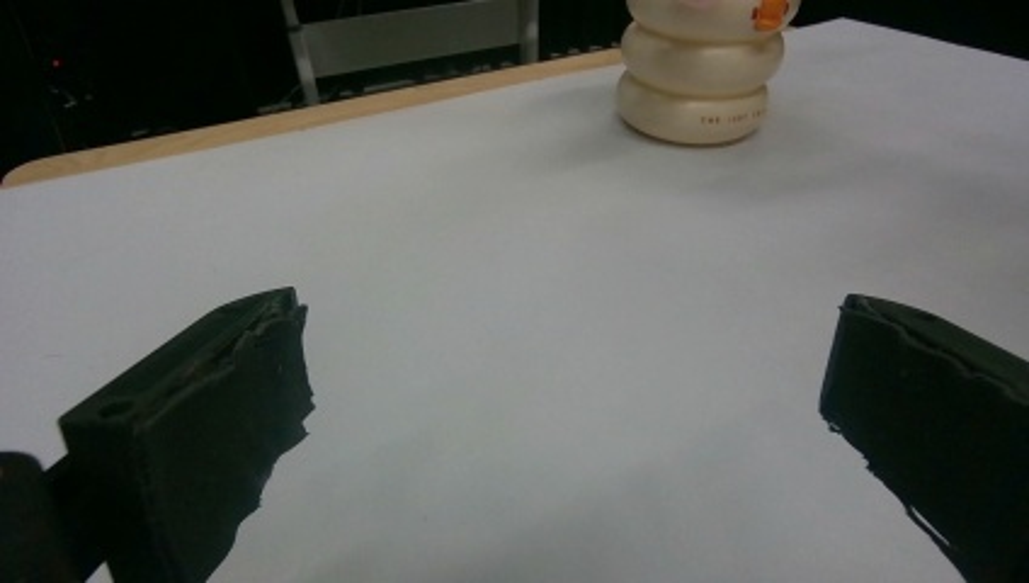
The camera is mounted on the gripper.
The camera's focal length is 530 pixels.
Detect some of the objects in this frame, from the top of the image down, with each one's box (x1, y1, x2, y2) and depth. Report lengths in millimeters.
- cream ribbed bottle: [616, 0, 798, 146], 317 mm
- gray metal chair: [282, 0, 539, 104], 1652 mm

